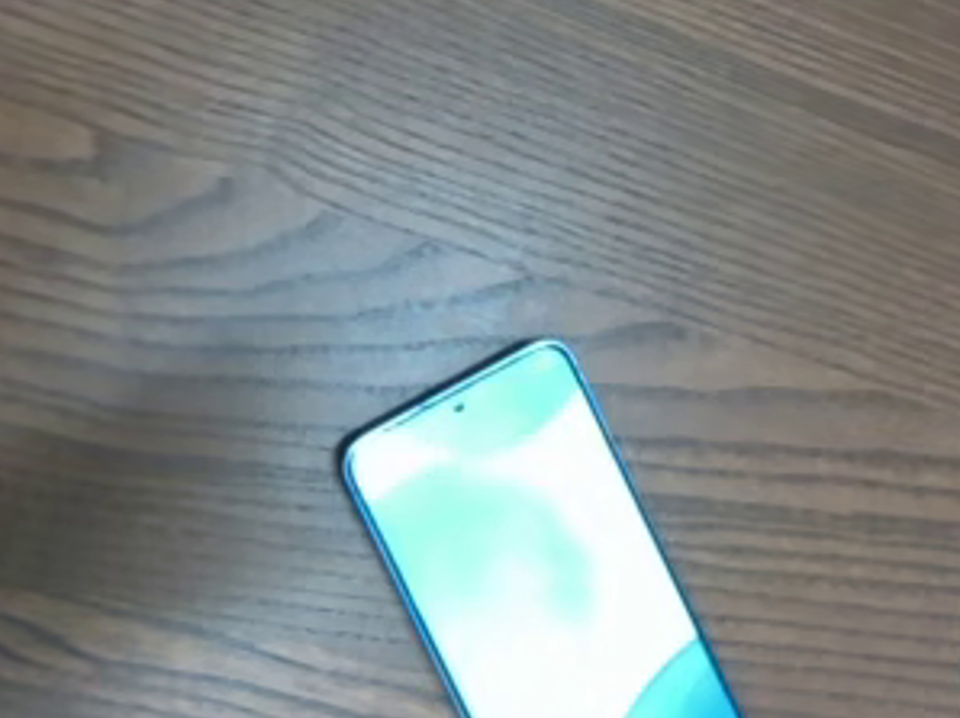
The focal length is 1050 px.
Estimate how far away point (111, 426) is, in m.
0.283
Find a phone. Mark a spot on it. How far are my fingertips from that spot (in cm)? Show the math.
Where the fingertips would meet: at (401, 613), depth: about 9.5 cm
Phone: at (491, 487), depth: about 29.8 cm
Ahead = object depth - fingertip depth = 29.8 - 9.5 = 20.3 cm
Right of the fingertips: about 2.3 cm
Down from the fingertips: about 3.6 cm
Straight-line distance = sqrt(ahead^2 + right^2 + down^2) = sqrt(20.3^2 + 2.3^2 + 3.6^2) = 20.7 cm
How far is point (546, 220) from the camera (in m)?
0.319
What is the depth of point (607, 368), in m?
0.320
